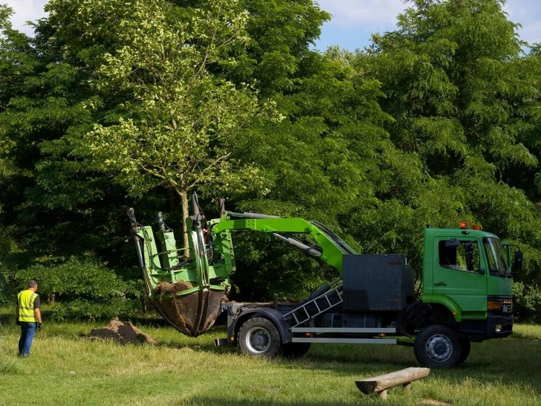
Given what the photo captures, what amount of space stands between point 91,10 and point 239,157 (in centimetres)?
652

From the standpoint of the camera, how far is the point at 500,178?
33.1 m

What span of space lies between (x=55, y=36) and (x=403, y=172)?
1331 cm

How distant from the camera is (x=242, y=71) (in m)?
27.8

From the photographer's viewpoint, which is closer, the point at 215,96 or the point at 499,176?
the point at 215,96

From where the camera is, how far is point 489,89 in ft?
106

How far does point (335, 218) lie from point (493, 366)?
9.48m

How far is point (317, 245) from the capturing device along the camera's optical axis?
61.7ft

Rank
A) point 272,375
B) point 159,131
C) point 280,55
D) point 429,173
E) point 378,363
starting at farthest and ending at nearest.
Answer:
point 429,173 > point 280,55 > point 159,131 > point 378,363 > point 272,375

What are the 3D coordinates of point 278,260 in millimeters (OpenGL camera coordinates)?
(236, -1743, -25516)

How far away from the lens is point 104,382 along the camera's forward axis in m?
13.7

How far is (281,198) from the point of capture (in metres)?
25.7

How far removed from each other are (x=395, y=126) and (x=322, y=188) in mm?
8452

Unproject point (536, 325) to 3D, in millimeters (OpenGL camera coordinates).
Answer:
(10477, -4808, -33156)

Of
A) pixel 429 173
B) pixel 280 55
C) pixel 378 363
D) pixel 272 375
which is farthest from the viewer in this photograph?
pixel 429 173

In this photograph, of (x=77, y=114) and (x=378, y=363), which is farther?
(x=77, y=114)

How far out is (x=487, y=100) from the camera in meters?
32.6

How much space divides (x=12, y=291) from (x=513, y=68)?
21.3 meters

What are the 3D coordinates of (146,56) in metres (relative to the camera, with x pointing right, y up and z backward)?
(-3.49, 4.12, -23.81)

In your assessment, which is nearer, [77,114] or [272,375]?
[272,375]

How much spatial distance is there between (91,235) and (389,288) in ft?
44.7

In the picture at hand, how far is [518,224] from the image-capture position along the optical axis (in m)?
30.1

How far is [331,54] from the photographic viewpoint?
2355 inches
